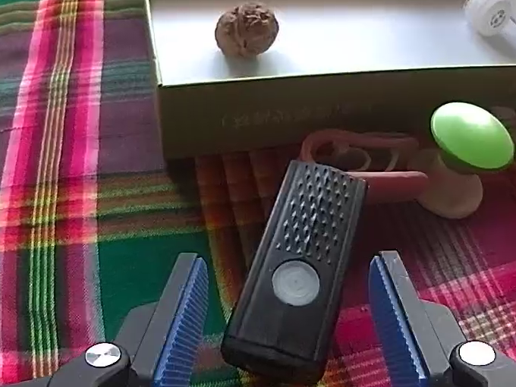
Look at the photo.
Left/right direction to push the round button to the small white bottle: right.
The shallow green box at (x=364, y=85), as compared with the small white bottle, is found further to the left in the image.
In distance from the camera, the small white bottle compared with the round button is farther.
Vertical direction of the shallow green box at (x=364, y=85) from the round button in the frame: up
